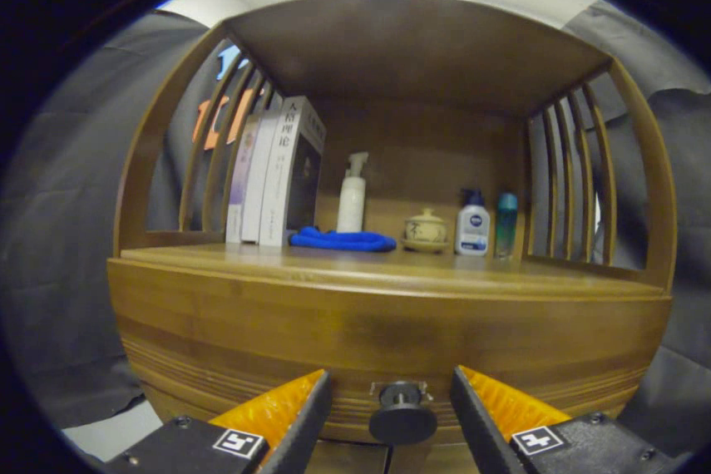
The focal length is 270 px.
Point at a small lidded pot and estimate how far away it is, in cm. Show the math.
Location: (426, 231)
Edges: (404, 228), (447, 232)
Apparent size = sqrt((447 - 404)^2 + (232 - 228)^2) = 43 px
True size ≈ 8.6 cm
Depth = focal length * true size / apparent size = 270 * 8.6 / 43 = 54.0 cm
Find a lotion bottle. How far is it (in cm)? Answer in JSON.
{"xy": [473, 226], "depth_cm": 55.4}
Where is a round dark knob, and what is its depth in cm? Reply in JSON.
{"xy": [402, 417], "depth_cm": 11.7}
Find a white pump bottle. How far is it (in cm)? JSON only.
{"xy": [351, 197], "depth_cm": 52.4}
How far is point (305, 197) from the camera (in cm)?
50.9
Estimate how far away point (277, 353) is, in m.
0.153
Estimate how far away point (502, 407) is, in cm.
10.0
